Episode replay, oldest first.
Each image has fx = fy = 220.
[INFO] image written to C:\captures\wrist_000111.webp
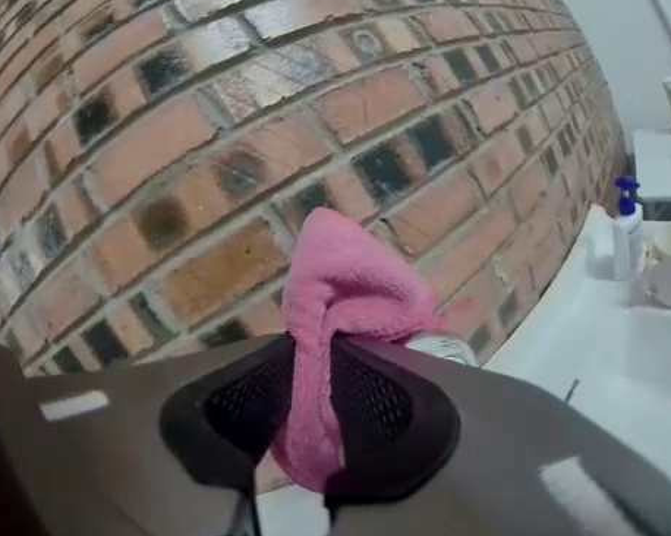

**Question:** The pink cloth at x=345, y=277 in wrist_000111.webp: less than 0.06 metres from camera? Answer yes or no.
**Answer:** no

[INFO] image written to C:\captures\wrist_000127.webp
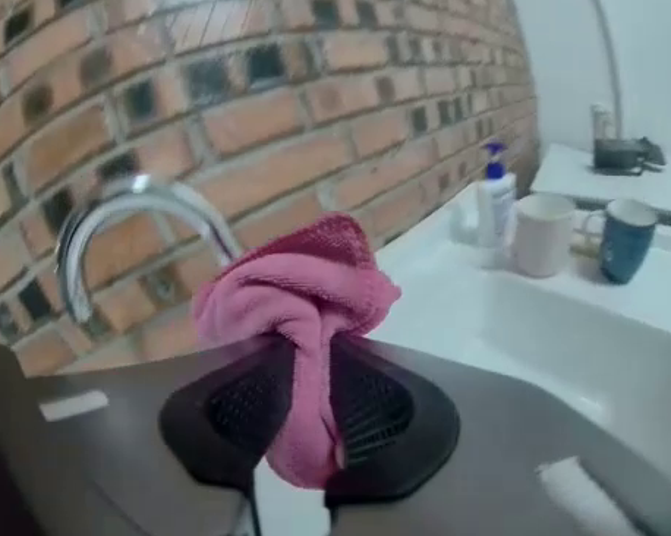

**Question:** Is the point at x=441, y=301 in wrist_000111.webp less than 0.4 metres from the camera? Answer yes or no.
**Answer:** yes

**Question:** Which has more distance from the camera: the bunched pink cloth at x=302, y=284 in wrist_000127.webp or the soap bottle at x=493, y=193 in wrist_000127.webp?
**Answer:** the soap bottle

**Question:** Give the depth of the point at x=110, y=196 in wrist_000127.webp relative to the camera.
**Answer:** 0.098 metres

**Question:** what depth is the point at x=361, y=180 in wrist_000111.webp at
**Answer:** 0.174 metres

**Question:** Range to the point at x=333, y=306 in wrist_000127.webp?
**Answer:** 0.100 metres

